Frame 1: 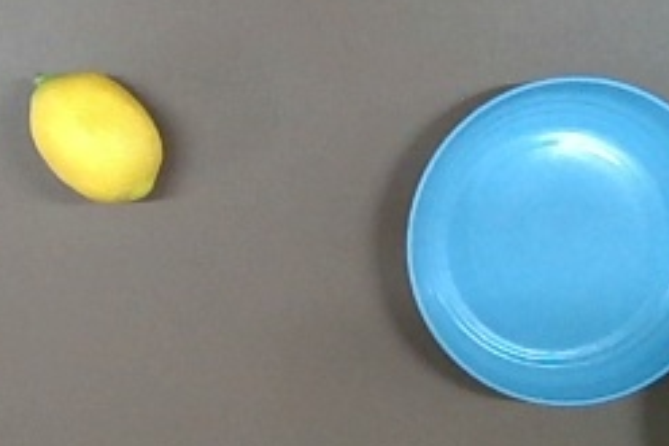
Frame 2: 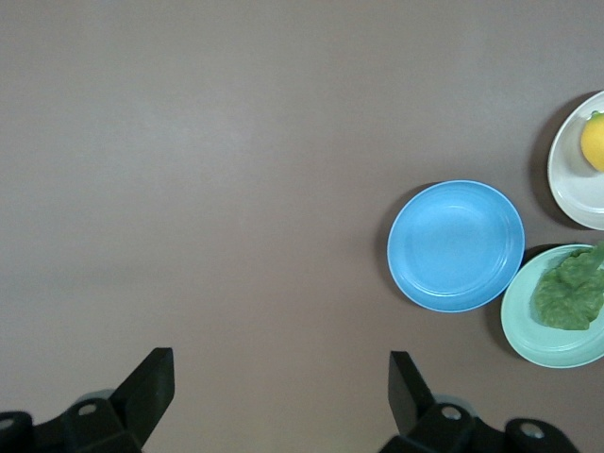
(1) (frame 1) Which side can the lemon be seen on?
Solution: left
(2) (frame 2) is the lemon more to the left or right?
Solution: right
